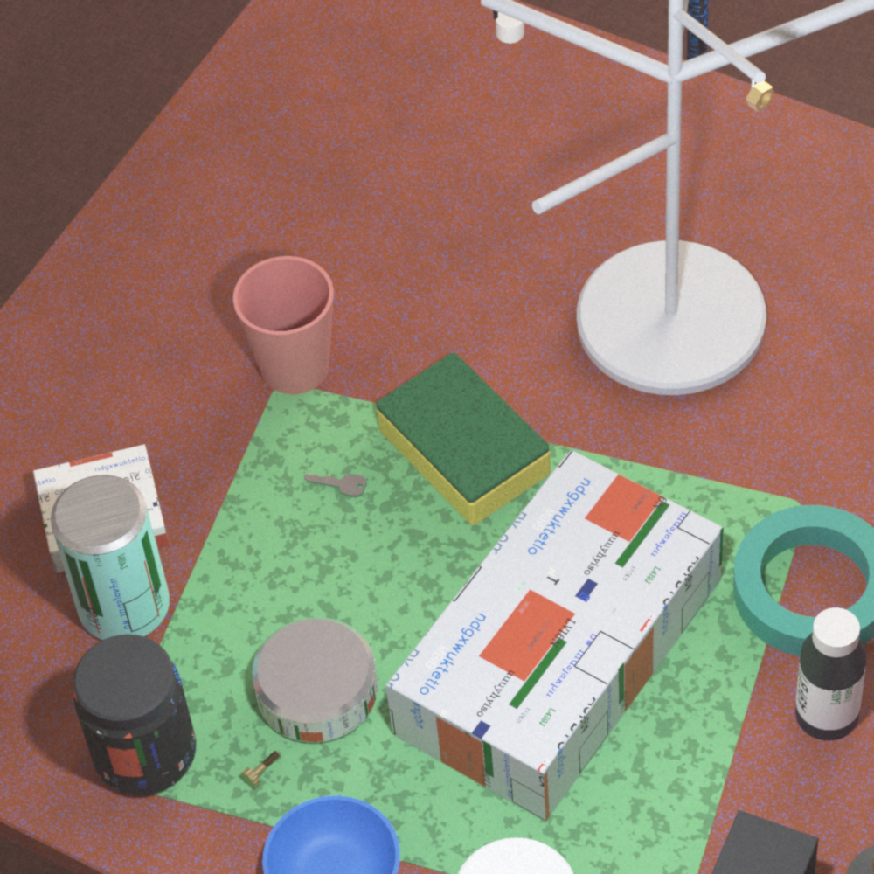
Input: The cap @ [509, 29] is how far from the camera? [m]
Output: About 1.94m.
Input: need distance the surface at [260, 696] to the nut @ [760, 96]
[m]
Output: About 0.53m.
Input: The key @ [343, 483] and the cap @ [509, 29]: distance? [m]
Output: About 0.35m.
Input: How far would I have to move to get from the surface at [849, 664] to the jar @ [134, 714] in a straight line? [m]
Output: About 0.47m.
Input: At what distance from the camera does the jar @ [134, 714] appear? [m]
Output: About 1.81m.
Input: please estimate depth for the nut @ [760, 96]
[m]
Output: About 1.75m.
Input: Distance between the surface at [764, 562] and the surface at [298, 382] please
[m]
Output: About 0.38m.
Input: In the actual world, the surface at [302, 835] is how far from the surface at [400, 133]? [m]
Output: About 0.64m.
